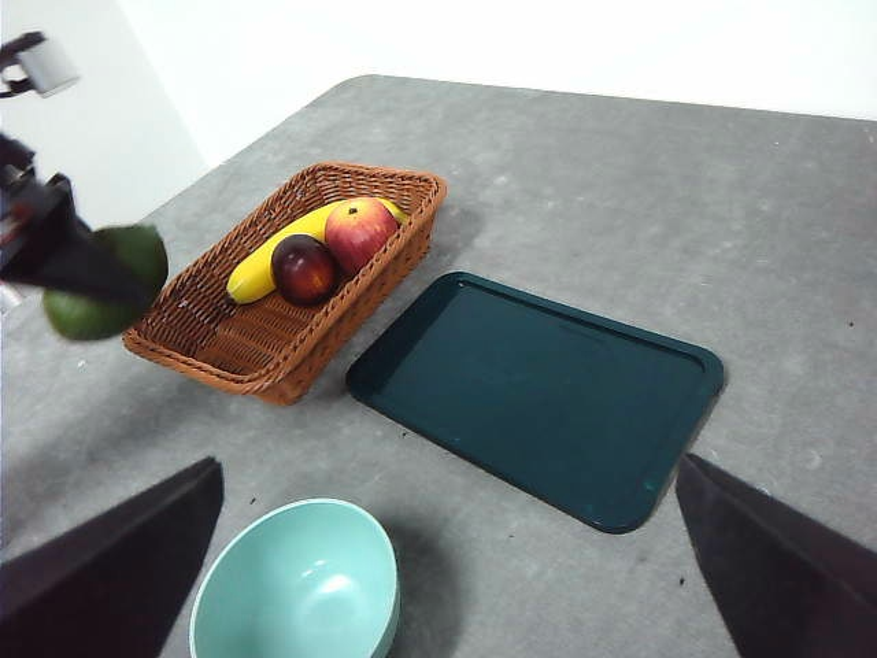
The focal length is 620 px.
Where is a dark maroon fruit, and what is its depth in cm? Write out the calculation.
Position in the image: (304, 269)
Opposite edges: (304, 236), (304, 305)
Apparent size = 305 - 236 = 69 px
Real size ≈ 6.4 cm
Depth = focal length · real size / apparent size = 620 · 6.4 / 69 = 57.5 cm
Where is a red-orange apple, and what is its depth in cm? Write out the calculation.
Position in the image: (354, 230)
Opposite edges: (332, 254), (384, 201)
Apparent size = √((384 - 332)² + (254 - 201)²) = 74 px
Real size ≈ 7.2 cm
Depth = focal length · real size / apparent size = 620 · 7.2 / 74 = 60.3 cm
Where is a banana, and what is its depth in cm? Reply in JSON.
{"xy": [252, 277], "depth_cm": 60.0}
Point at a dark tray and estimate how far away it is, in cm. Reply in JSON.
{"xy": [541, 398], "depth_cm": 47.3}
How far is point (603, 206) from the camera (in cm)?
63.4
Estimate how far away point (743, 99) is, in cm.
71.1
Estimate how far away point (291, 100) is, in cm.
112.0
